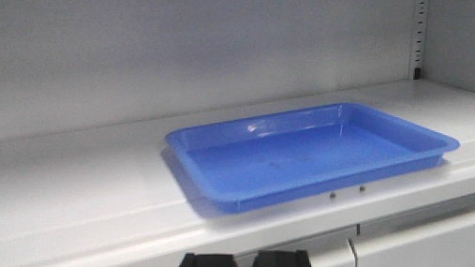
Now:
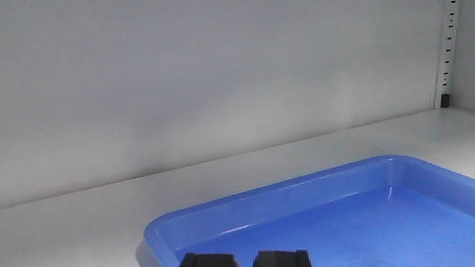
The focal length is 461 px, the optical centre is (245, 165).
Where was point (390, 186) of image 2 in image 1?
[342, 124]
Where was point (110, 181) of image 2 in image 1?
[149, 117]
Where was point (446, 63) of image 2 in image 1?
[419, 42]
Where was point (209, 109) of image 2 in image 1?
[222, 69]
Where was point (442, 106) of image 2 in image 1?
[415, 77]
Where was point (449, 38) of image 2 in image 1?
[421, 22]
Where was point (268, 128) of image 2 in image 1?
[268, 87]
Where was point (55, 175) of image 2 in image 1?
[113, 110]
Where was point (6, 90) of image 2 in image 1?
[83, 48]
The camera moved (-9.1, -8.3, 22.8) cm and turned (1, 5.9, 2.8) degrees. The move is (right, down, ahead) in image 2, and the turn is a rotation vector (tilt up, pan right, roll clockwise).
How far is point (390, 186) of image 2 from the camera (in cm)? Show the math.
Match in image 1: (342, 124)
Lens distortion: small
Corrected for the turn = (342, 124) rotated by (-1, -5.9, -2.8) degrees = (291, 129)
Parallax in x = 291 − 390 = -99 px
Pixels from centre = 291 − 245 = 46 px
Depth = (focal length × move right − pixels from centre × move ahead) / parallax = (461 × (-9.1) − 46 × 22.8) / (-99) = (-4195.1 − 1048.8) / (-99) = -5243.9 / (-99) = 53.0 cm
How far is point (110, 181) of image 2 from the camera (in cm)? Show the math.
Match in image 1: (149, 117)
Lens distortion: small
Corrected for the turn = (149, 117) rotated by (-1, -5.9, -2.8) degrees = (96, 130)
Parallax in y = 130 − 181 = -51 px
Pixels from centre = 130 − 165 = -35 px
Depth = (focal length × move down − pixels from centre × move ahead) / parallax = (461 × (-8.3) − (-35) × 22.8) / (-51) = (-3826.3 − (-798)) / (-51) = -3028.3 / (-51) = 59.4 cm
